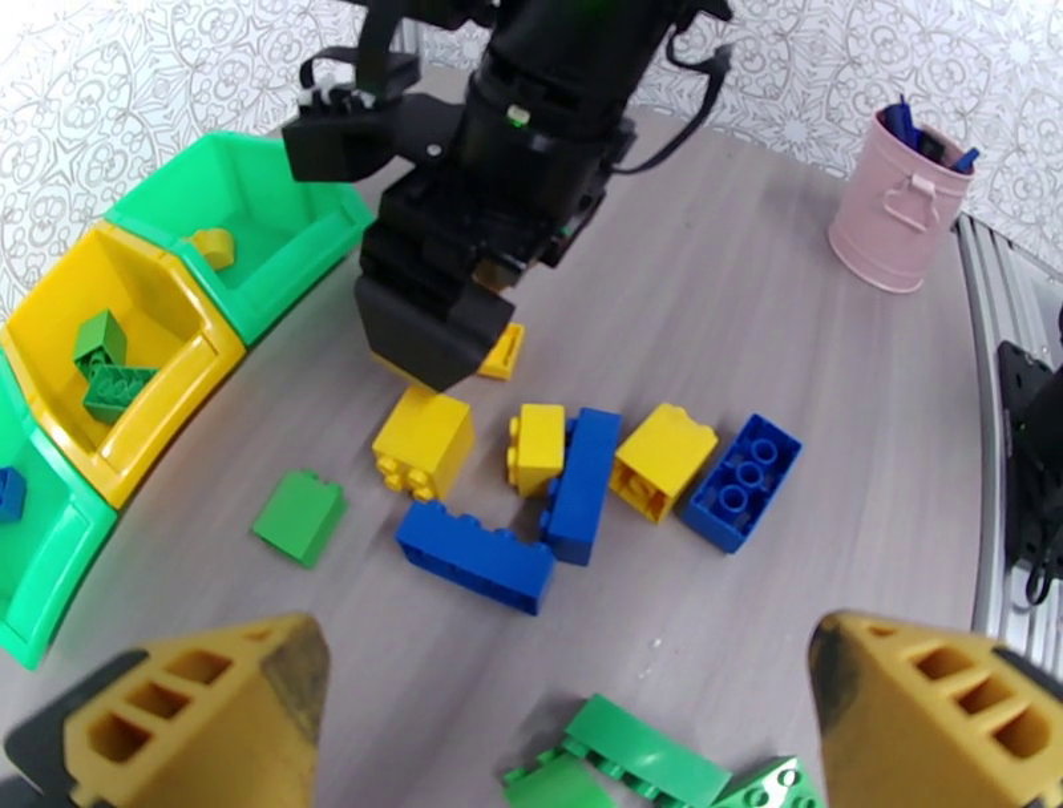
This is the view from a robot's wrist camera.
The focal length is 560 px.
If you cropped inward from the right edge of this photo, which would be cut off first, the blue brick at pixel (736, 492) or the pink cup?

The pink cup.

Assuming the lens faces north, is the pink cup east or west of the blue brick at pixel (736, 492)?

East.

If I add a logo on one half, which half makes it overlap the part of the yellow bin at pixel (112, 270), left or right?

Left.

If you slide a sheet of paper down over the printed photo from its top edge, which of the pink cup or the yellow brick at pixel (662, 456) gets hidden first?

The pink cup.

